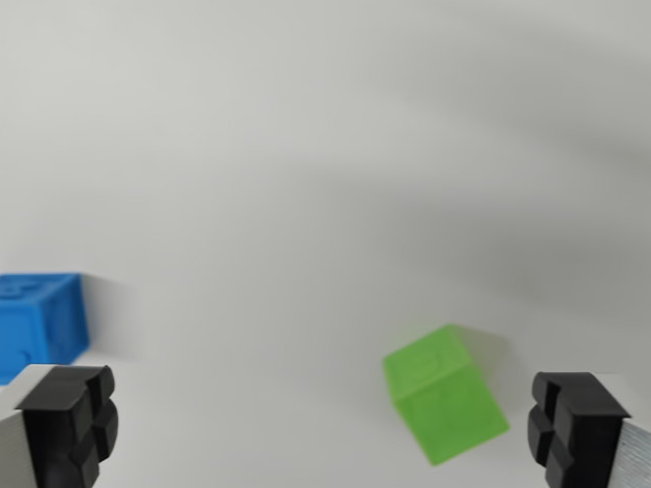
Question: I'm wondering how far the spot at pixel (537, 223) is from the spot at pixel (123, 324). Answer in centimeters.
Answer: approximately 27.9 centimeters

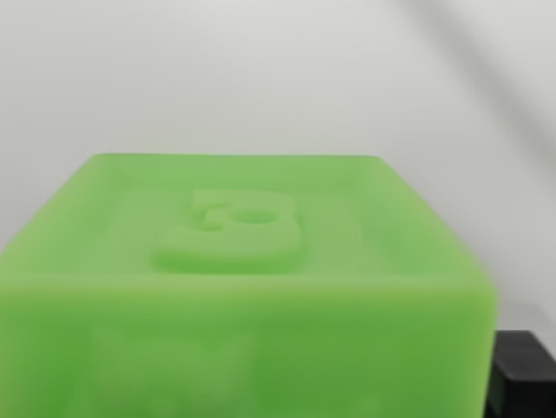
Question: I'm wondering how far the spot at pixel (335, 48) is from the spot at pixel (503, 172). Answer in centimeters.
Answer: approximately 4.0 centimeters

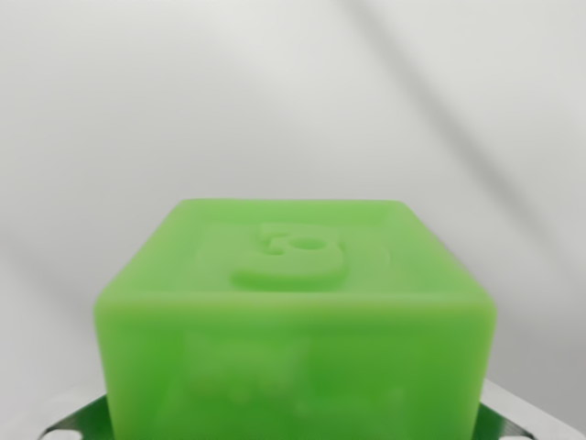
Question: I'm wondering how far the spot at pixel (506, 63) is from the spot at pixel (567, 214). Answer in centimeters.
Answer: approximately 4.8 centimeters

